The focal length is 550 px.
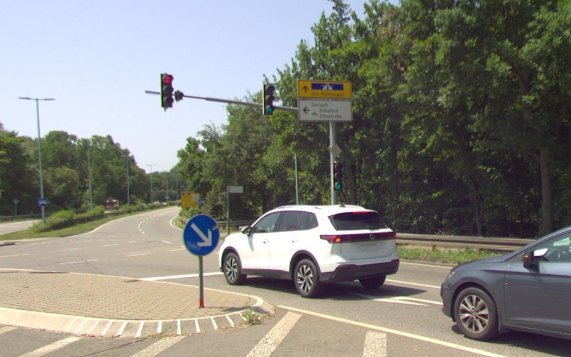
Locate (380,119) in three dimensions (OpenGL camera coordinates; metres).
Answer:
(4.39, 2.64, -25.01)

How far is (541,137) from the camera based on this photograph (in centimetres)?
1636

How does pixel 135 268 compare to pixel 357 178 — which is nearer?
pixel 135 268

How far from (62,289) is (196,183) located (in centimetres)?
4861

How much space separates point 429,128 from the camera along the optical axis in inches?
935

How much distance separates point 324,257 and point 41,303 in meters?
4.46

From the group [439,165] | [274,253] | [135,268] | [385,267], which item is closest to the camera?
[385,267]

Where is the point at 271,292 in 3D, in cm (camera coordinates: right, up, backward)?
(-26, -213, -1060)

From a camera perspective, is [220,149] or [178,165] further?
[178,165]

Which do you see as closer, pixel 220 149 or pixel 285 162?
pixel 285 162

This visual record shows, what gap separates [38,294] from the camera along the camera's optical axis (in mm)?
9973

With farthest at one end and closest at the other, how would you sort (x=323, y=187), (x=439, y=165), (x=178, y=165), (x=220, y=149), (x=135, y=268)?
(x=178, y=165)
(x=220, y=149)
(x=323, y=187)
(x=439, y=165)
(x=135, y=268)

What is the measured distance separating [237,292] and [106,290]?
2.32m

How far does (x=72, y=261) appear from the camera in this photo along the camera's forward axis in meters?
19.1

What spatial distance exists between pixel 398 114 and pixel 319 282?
15.1 metres

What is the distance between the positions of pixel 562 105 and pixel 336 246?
48.2 feet

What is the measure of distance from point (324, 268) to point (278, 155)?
26624 mm

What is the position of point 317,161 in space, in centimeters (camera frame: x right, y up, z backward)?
(160, 79, -2677)

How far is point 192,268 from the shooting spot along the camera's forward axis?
1574 cm

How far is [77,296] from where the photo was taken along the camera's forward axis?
31.8ft

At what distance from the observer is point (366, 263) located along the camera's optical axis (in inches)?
374

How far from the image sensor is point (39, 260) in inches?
814

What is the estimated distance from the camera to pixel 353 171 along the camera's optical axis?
27.3m
